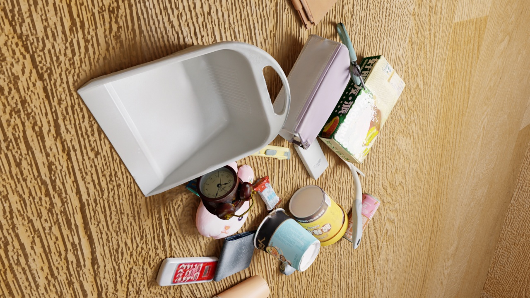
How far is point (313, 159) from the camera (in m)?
0.89
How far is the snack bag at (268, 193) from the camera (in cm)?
84.1
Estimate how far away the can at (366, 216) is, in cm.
111.9
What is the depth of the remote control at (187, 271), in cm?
76.5
